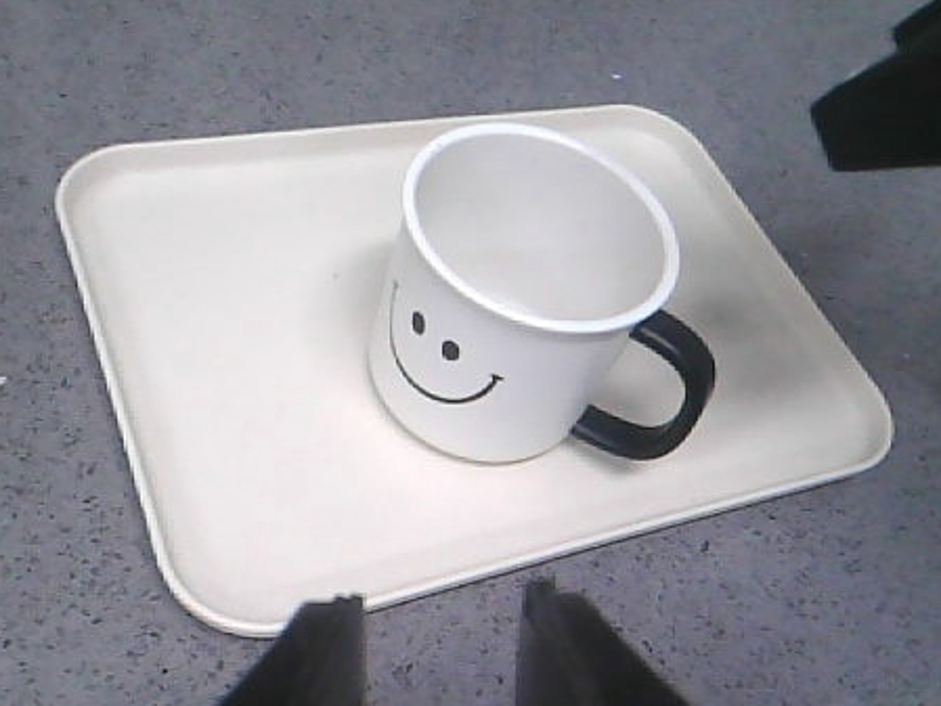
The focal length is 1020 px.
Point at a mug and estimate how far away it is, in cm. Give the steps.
Pixel: (537, 252)
Endpoints: (541, 128), (541, 451)
Size in the image = 451 - 128 = 323 px
Physical size ≈ 11.3 cm
Distance = focal length × physical size / size in the image = 1020 × 11.3 / 323 = 35.7 cm
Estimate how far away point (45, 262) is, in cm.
39.1
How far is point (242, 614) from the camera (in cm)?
32.4
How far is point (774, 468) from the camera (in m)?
0.41
